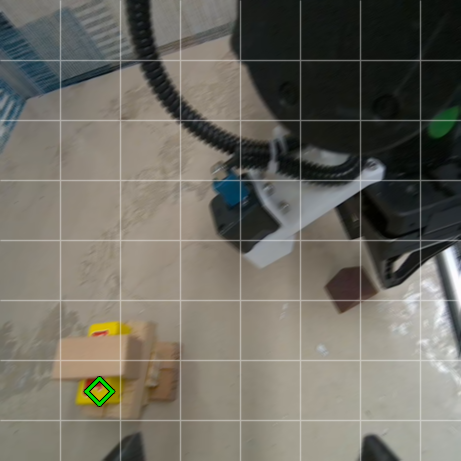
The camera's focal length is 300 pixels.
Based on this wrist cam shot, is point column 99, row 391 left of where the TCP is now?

yes

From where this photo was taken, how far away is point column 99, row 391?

238mm

